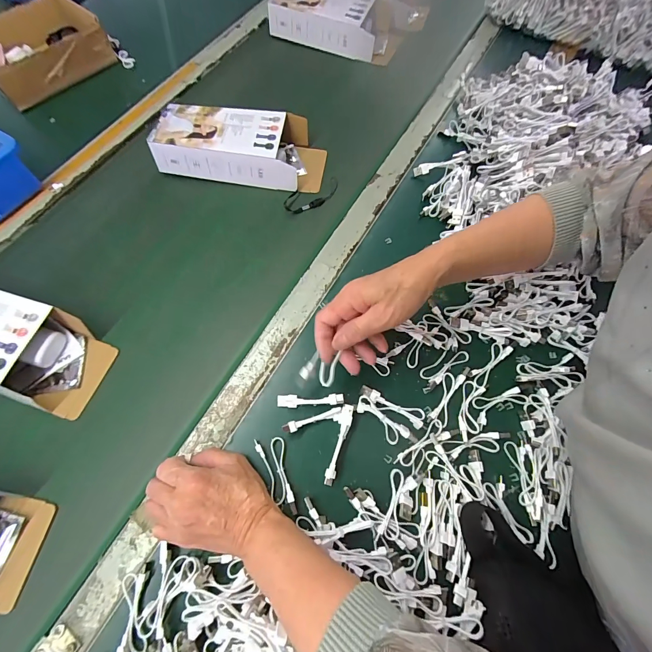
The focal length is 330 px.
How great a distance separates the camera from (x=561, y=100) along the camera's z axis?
0.483 meters

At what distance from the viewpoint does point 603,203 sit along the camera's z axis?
29.3 centimetres

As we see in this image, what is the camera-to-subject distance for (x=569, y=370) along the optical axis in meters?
0.387

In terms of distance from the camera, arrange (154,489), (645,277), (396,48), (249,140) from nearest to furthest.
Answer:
(645,277) → (154,489) → (249,140) → (396,48)

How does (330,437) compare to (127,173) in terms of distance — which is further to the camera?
(127,173)

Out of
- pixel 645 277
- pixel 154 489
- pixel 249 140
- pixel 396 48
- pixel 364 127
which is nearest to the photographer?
pixel 645 277

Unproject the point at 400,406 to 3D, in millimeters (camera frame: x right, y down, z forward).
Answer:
(85, 91, 375)

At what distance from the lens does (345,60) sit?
2.130 ft

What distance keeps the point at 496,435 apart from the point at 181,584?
0.345 metres

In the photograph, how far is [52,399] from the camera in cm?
39.0

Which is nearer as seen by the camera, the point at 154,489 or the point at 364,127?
the point at 154,489

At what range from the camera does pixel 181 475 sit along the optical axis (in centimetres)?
30.7

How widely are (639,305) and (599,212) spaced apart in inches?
4.04

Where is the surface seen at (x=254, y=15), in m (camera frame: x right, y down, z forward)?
(-0.143, -0.626, 0.665)

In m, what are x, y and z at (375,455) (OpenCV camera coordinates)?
(0.054, 0.142, 0.361)

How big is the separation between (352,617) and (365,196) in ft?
1.575

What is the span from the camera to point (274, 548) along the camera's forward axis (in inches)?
10.62

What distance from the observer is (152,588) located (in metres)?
0.310

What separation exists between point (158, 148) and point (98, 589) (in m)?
0.543

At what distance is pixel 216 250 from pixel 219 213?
0.062 meters

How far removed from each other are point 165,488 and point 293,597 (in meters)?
0.155

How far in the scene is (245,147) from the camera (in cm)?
48.0

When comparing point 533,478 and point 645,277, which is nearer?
point 645,277
